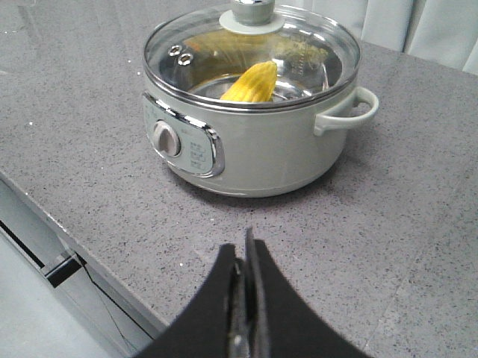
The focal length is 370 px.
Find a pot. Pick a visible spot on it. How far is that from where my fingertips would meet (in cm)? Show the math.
Where the fingertips would meet: pixel (246, 271), depth ≈ 11.7 cm
Pot: pixel (254, 127), depth ≈ 33.9 cm
Forward = object depth - fingertip depth = 33.9 - 11.7 = 22.2 cm
Right of the fingertips ≈ 1.3 cm
Down from the fingertips ≈ -7.2 cm
Total distance = √(forward² + right² + down²) = √(22.2² + 1.3² + (-7.2)²) = 23.4 cm
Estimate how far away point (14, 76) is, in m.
0.64
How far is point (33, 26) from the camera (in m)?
0.79
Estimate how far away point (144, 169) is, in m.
0.47
